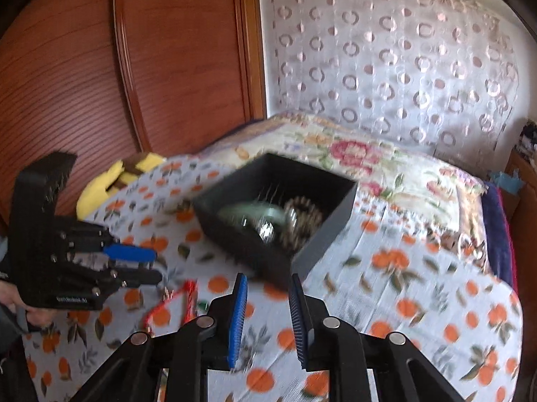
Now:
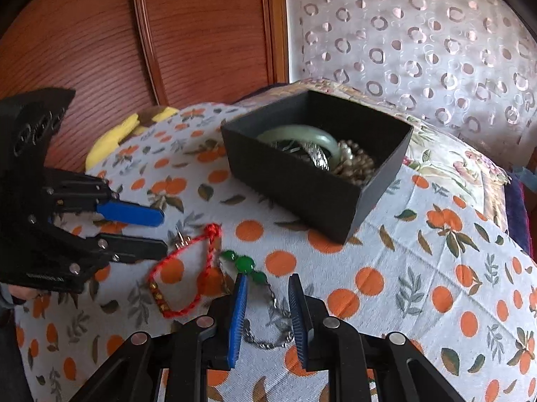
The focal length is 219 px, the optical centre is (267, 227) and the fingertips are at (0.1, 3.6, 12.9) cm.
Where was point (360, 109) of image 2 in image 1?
[312, 171]
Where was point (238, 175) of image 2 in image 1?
[209, 235]
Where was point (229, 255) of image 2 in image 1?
[203, 304]
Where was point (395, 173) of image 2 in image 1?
[344, 223]
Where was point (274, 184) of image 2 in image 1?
[235, 245]
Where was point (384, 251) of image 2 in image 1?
[326, 296]
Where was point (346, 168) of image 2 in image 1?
[289, 235]
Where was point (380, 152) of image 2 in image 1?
[329, 206]
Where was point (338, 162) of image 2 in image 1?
[284, 228]
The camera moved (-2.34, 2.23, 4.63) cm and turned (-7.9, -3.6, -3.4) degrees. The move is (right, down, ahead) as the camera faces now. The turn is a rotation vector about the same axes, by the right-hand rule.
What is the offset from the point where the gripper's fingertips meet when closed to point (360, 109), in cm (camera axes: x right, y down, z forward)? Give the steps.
In image 1: (312, 171)
Lens distortion: too large to triangulate
Depth by eye ≈ 18.2 cm
Right of the camera ≈ 9.4 cm
Down from the camera ≈ -11.9 cm
From the fingertips = (right, down, depth) - fingertips = (9.4, -11.9, 18.2) - (0.1, 3.6, 12.9) = (9.3, -15.5, 5.3) cm
Would closing now pinch that exact spot? no
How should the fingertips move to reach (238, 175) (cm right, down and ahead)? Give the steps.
In image 1: (209, 235)
Lens distortion: too large to triangulate
Depth by eye ≈ 19.8 cm
Right of the camera ≈ -2.7 cm
Down from the camera ≈ -4.9 cm
From the fingertips = (right, down, depth) - fingertips = (-2.7, -4.9, 19.8) - (0.1, 3.6, 12.9) = (-2.8, -8.5, 6.9) cm
Would closing now pinch that exact spot? no
